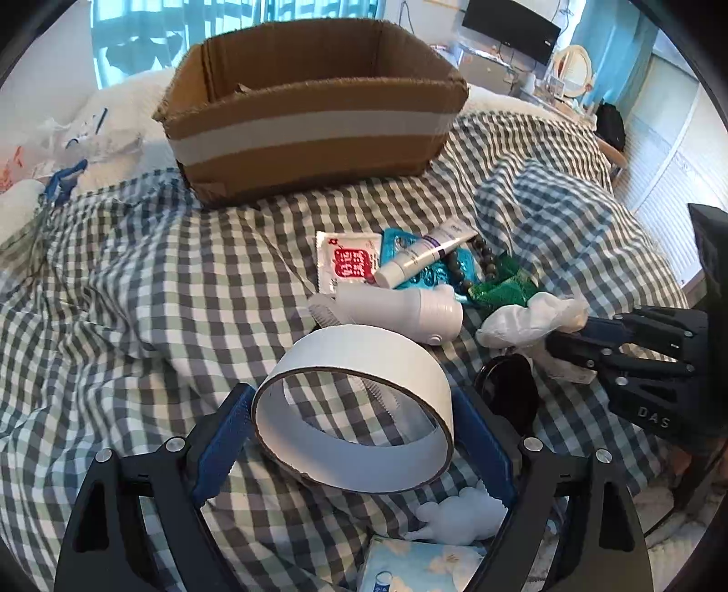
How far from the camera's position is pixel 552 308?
0.140 metres

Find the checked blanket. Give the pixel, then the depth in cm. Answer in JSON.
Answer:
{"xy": [137, 296], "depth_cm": 13.5}

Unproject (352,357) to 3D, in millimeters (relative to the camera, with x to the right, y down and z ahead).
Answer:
(0, 15, 89)

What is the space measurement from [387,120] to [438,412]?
23.2 cm

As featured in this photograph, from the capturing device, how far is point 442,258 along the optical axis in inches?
9.32

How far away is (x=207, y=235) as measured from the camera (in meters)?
0.198

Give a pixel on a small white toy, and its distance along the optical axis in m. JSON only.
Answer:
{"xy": [460, 515], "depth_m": 0.126}

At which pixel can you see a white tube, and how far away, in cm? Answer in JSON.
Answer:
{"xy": [423, 257], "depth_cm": 22.0}

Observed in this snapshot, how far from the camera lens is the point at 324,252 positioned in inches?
9.13

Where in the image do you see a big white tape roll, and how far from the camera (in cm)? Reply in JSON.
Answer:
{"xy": [360, 405], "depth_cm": 16.9}

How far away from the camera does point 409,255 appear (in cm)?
21.8

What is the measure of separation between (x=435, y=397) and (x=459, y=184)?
0.987ft

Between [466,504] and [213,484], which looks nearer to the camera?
[213,484]

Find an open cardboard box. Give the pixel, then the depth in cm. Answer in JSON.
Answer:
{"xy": [314, 114], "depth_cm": 17.7}

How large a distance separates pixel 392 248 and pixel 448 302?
7.5cm

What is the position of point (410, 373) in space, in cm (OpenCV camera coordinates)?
(1.8, 2.1, 8.9)

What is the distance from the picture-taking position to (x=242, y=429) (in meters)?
0.092

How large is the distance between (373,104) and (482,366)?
0.222 meters

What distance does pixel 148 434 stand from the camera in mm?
102

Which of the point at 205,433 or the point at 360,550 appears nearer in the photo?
the point at 205,433

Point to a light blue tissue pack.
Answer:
(419,567)

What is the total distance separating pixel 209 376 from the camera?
12.7 cm

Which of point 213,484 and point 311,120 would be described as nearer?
point 213,484
